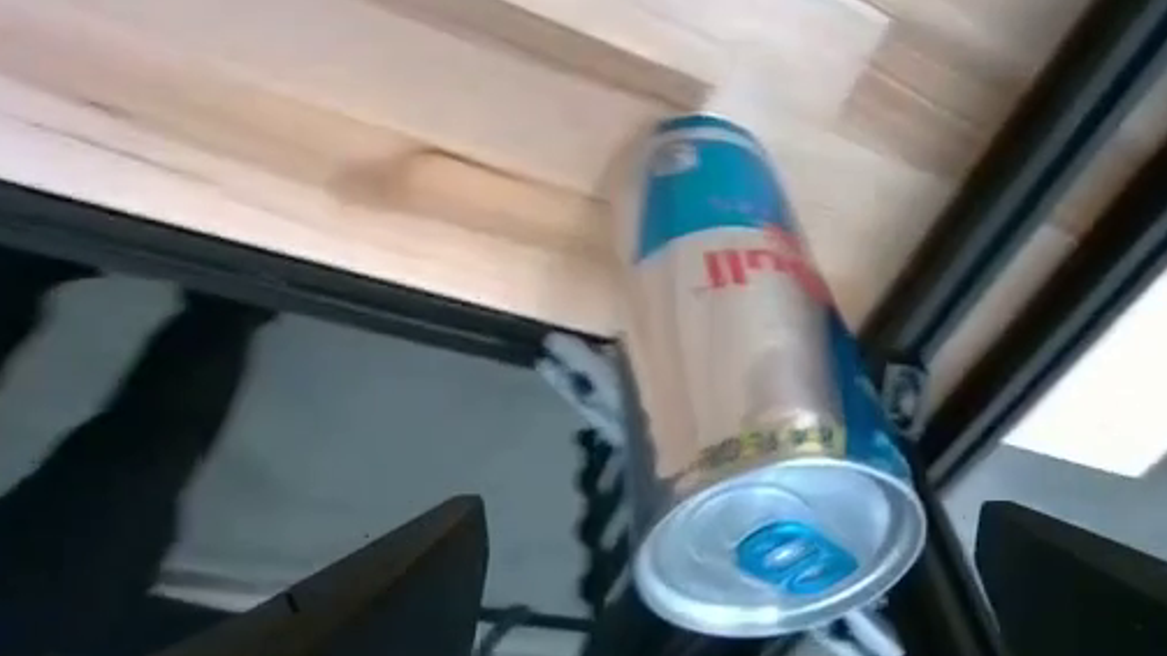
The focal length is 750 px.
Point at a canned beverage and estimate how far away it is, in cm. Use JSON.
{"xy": [771, 483], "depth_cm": 13.1}
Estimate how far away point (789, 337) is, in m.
0.152
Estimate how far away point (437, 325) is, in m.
0.257
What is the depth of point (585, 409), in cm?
27.2
